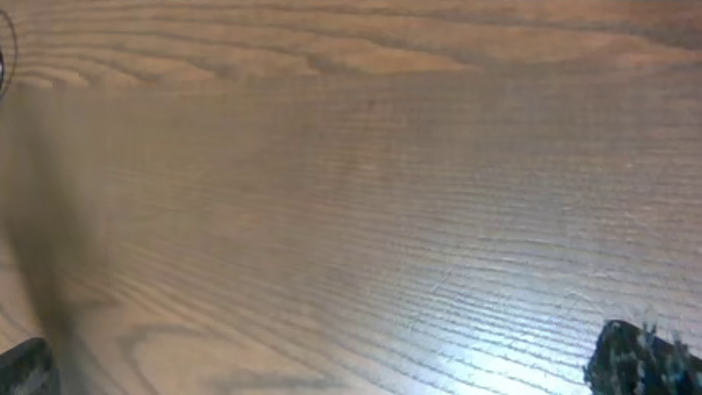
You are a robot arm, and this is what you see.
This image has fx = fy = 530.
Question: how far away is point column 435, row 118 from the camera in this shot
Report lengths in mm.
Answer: 280

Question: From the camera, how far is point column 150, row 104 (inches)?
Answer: 15.9

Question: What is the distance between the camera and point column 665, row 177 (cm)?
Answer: 22.8

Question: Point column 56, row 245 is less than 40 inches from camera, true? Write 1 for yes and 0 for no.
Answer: 1

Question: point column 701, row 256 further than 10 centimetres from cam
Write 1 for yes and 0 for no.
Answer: 1

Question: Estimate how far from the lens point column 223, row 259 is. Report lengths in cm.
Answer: 36.3

